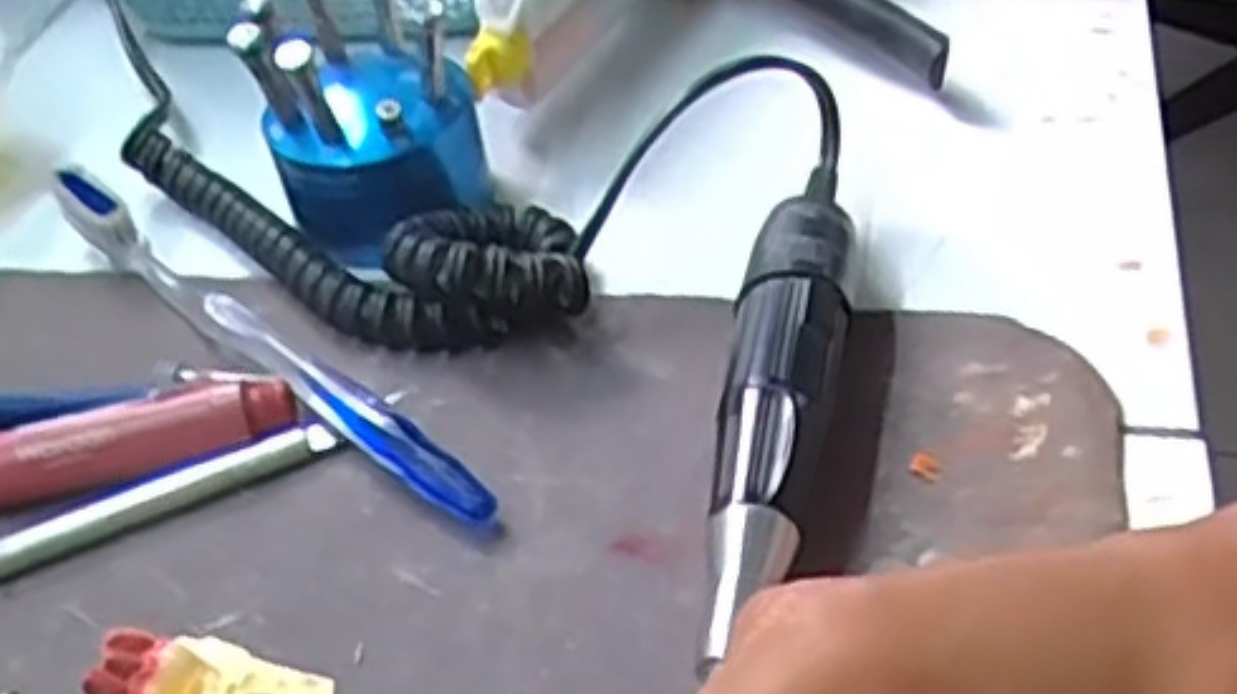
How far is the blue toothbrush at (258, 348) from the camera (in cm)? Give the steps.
Opposite edges: (53, 185), (496, 525)
Physical span across the line of sight: about 14.4 cm
Span in pixels = sqrt((496 - 53)^2 + (525 - 185)^2) = 558 px
Focal length: about 1410 px
Distance = focal length * physical span / span in pixels = 1410 * 14.4 / 558 = 36.4 cm
